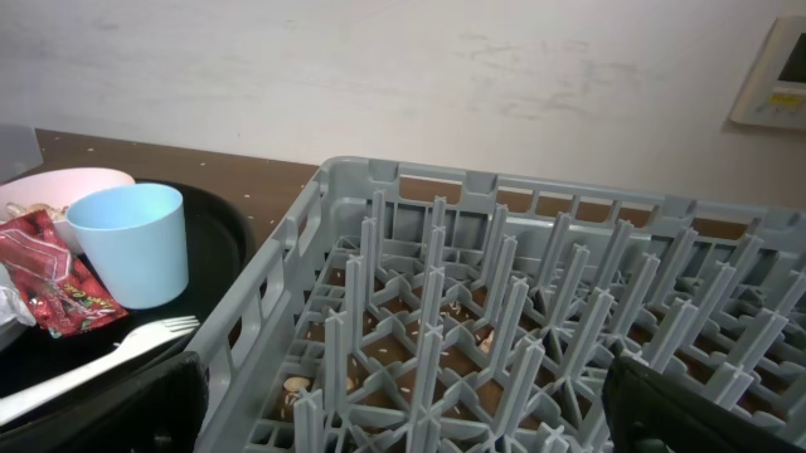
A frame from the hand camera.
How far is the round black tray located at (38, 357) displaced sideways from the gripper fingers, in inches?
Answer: Left 10.1 in.
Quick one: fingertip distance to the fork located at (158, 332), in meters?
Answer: 0.278 m.
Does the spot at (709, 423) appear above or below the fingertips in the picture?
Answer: Below.
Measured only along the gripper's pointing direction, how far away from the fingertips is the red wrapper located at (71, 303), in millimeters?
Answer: 183 mm.
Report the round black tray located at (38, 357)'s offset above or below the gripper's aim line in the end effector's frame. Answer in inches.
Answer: Down 5.2 in.
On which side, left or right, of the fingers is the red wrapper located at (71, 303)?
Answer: Left.
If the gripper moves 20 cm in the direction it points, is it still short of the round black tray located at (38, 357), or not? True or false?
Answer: False.
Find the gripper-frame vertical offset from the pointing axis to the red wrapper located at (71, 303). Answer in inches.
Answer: Down 4.4 in.
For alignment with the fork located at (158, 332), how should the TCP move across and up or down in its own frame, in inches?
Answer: Left 7.1 in and down 5.0 in.
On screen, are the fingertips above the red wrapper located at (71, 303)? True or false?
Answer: False.
